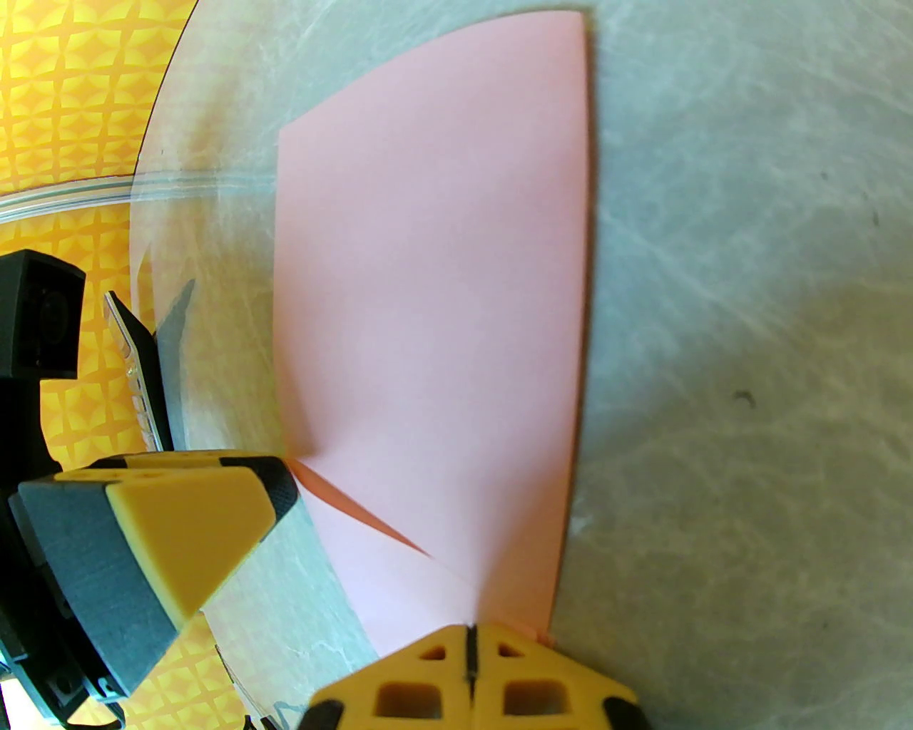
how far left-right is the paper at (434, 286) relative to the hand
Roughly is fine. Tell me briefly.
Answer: My estimate is 8 millimeters left.
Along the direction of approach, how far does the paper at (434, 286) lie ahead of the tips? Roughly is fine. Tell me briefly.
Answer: I'd say 24 millimeters.
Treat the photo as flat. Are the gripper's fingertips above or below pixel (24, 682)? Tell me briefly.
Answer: In the photo, the gripper's fingertips are above pixel (24, 682).
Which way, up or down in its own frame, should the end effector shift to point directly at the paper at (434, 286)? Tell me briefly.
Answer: Move the gripper up.
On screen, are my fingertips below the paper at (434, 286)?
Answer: Yes.
